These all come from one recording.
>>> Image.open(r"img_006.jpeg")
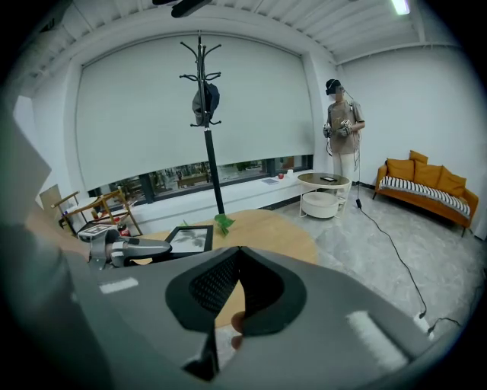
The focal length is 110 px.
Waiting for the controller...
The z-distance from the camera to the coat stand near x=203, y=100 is 2.1 feet.
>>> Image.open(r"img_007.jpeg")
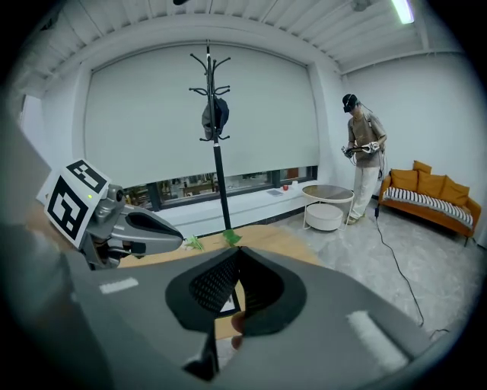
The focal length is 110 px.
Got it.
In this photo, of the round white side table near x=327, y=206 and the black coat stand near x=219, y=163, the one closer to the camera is the black coat stand.
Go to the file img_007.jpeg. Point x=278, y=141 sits 4.8 feet from the camera.
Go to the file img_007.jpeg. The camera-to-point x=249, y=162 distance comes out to 4.6 feet.
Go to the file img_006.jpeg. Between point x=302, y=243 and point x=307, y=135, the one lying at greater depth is point x=307, y=135.
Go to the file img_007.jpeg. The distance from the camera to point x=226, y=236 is 1.9 feet.
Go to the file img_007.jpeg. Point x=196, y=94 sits 3.4 feet from the camera.
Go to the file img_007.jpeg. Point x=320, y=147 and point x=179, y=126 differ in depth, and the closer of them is point x=179, y=126.
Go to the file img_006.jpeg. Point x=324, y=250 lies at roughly 2.5 feet from the camera.
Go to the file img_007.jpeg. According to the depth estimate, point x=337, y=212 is 3.7 feet from the camera.
